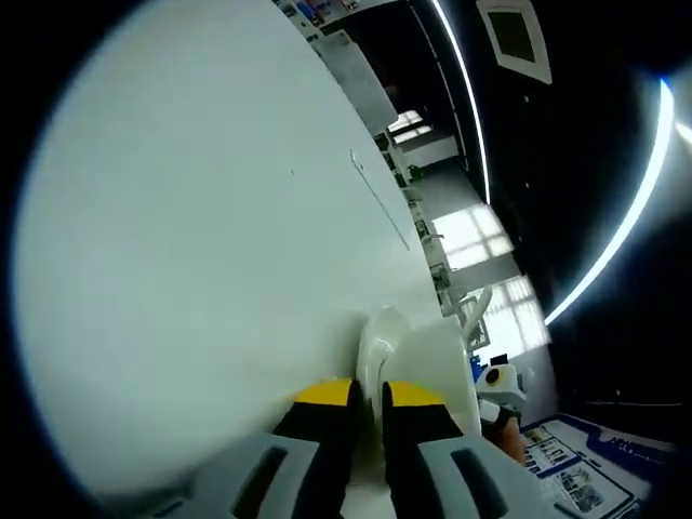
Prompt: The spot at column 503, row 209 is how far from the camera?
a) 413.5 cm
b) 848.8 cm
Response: a

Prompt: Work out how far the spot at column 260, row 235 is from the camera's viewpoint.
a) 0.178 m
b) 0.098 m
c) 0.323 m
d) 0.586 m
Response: b

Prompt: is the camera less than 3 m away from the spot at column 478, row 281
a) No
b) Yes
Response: a

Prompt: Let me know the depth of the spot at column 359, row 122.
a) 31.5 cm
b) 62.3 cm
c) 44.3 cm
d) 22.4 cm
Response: b

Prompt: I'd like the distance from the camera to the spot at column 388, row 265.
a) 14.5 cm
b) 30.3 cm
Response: b

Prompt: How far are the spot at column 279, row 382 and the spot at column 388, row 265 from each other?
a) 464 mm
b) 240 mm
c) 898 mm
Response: b

